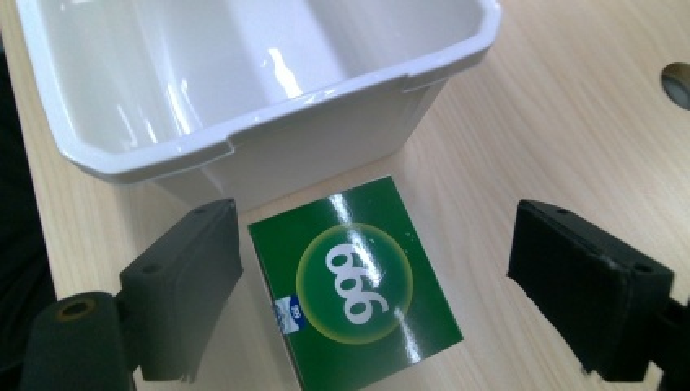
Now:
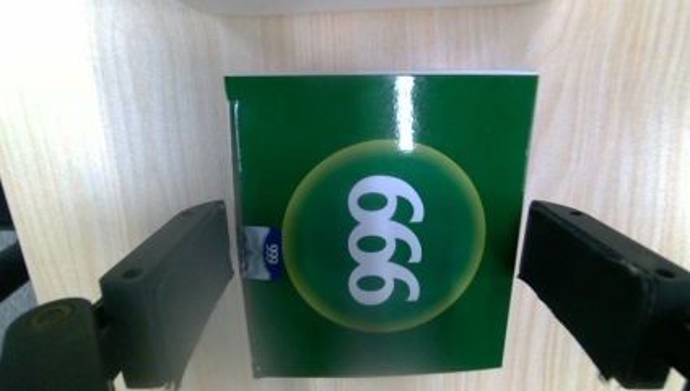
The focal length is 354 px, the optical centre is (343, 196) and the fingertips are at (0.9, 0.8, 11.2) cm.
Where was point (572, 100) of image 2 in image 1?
[445, 189]
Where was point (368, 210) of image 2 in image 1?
[339, 265]
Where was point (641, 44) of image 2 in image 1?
[463, 151]
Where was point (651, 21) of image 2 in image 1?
[461, 140]
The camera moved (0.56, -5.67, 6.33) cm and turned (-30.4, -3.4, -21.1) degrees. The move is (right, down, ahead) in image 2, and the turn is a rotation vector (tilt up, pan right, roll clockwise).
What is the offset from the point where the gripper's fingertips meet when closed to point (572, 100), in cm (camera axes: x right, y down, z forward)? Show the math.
Same point in image 1: (445, 189)
Lens distortion: small
With the camera's turn undone = (445, 189) rotated by (30.4, 3.4, 21.1) degrees = (517, 34)
Disparity in y = 34 − 100 = -66 px
Pixels from centre = 34 − 196 = -162 px
Depth = (focal length × move down − pixels from centre × move ahead) ÷ disparity = (354 × (-5.67) − (-162) × 6.33) ÷ (-66) = (-2007.18 − (-1025.46)) ÷ (-66) = -981.72 ÷ (-66) = 14.9 cm
Right of the camera = (x − centre x) × depth ÷ focal length = (572 − 343) × 14.9 ÷ 354 = 9.6 cm
Down from the camera = (y − centre y) × depth ÷ focal length = (100 − 196) × 14.9 ÷ 354 = -4.0 cm
From the fingertips = (right, down, depth) − fingertips = (9.6, -4.0, 14.9) − (0.9, 0.8, 11.2) = (8.7, -4.8, 3.7) cm
Would closing now pinch that exact spot? no
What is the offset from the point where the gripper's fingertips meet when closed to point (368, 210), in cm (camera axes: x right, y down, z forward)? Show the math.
Same point in image 1: (339, 265)
Lens distortion: small
With the camera's turn undone = (339, 265) rotated by (30.4, 3.4, 21.1) degrees = (371, 74)
Disparity in y = 74 − 210 = -136 px
Pixels from centre = 74 − 196 = -122 px
Depth = (focal length × move down − pixels from centre × move ahead) ÷ disparity = (354 × (-5.67) − (-122) × 6.33) ÷ (-136) = (-2007.18 − (-772.26)) ÷ (-136) = -1234.92 ÷ (-136) = 9.1 cm
Right of the camera = (x − centre x) × depth ÷ focal length = (368 − 343) × 9.1 ÷ 354 = 0.6 cm
Down from the camera = (y − centre y) × depth ÷ focal length = (210 − 196) × 9.1 ÷ 354 = 0.4 cm
From the fingertips = (right, down, depth) − fingertips = (0.6, 0.4, 9.1) − (0.9, 0.8, 11.2) = (-0.3, -0.4, -2.1) cm
Would closing now pinch that exact spot? maybe
